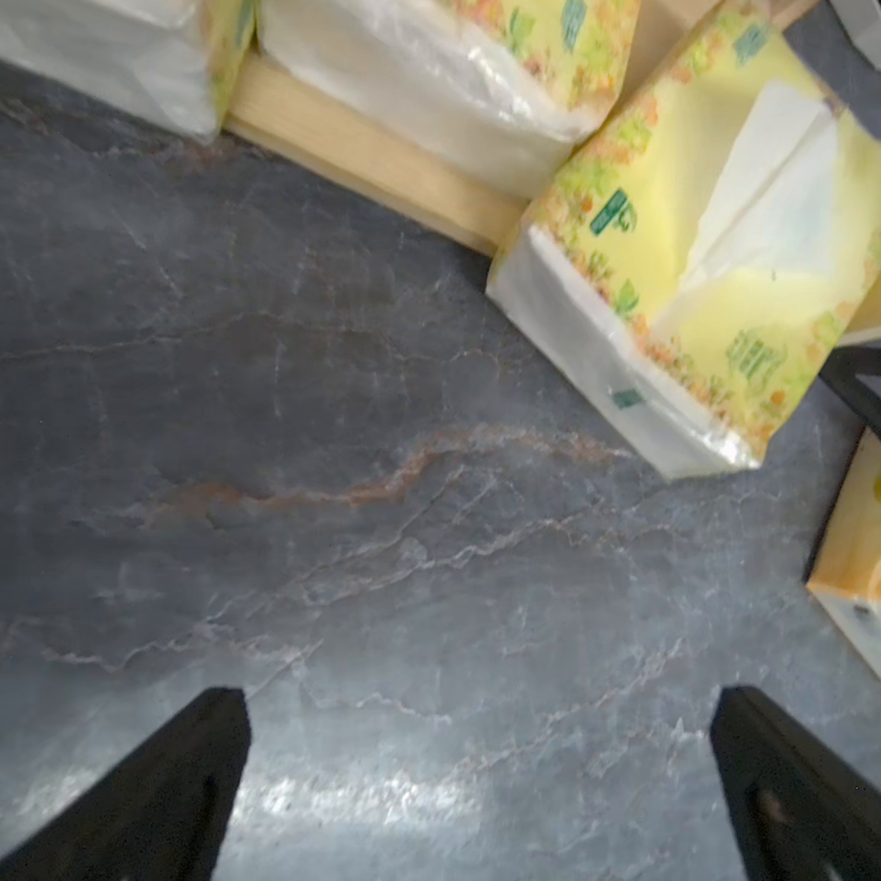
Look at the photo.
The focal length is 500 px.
Should the end effector go left or right so it's aligned with the lemon-yellow tissue pack at pixel 683,274? right
To aim the TCP right at the lemon-yellow tissue pack at pixel 683,274, is that up or down in the image? up
Would the gripper still be short of the lemon-yellow tissue pack at pixel 683,274 after advancing 4cm in the direction it points? Answer yes or no. yes
